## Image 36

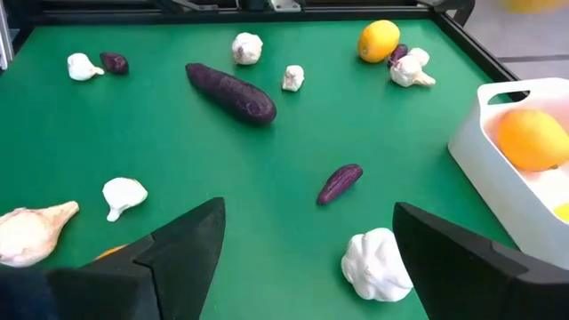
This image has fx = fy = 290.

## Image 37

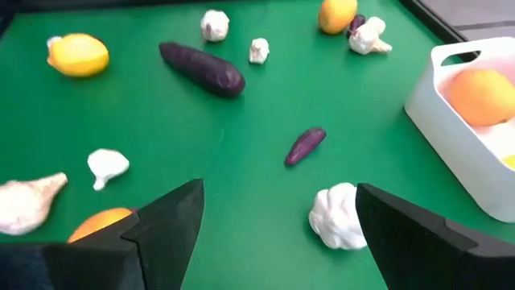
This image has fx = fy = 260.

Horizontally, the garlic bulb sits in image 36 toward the right.
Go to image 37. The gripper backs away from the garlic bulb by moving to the right.
